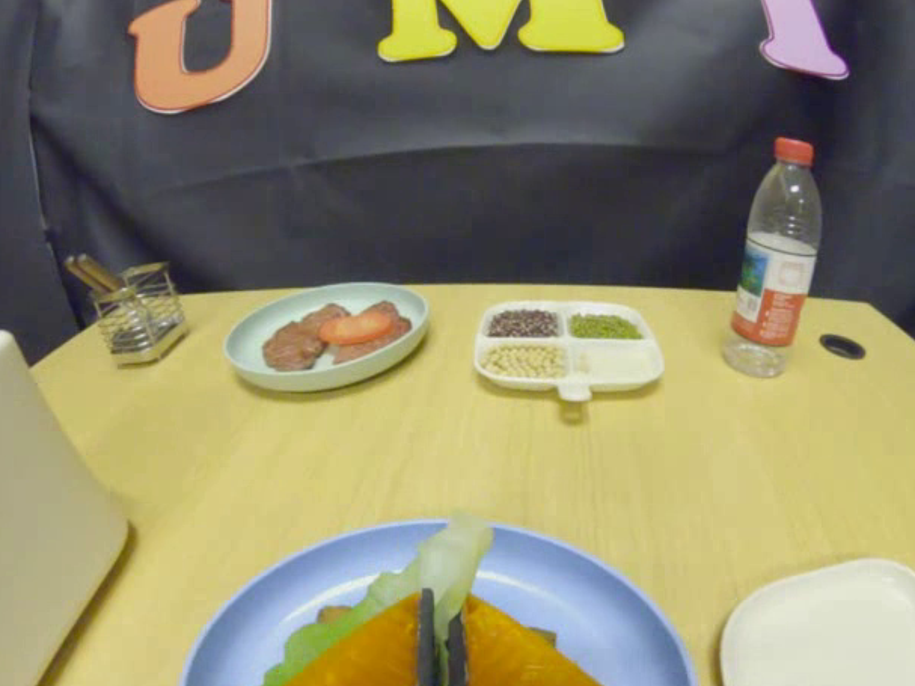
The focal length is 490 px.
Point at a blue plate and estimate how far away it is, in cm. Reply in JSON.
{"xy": [544, 579], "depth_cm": 20.3}
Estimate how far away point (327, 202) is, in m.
0.668
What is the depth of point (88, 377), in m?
0.456
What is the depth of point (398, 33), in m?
0.518
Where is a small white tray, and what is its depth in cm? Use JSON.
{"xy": [605, 365], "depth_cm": 39.2}
